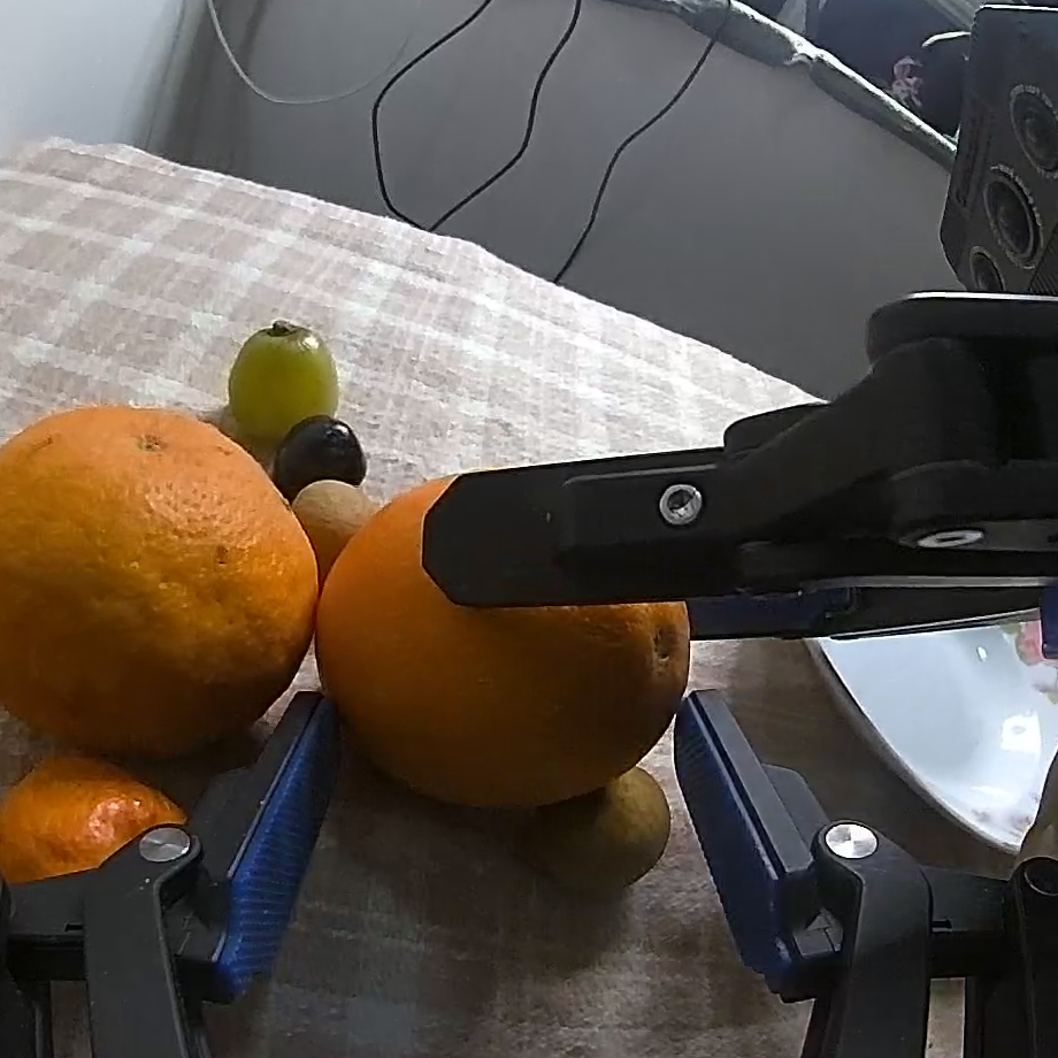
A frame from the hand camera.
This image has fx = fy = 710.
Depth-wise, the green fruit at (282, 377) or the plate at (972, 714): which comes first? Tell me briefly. Closer: the green fruit
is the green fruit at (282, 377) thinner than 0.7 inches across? No.
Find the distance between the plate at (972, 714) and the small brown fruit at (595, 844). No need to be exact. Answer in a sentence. It comes to 8 inches.
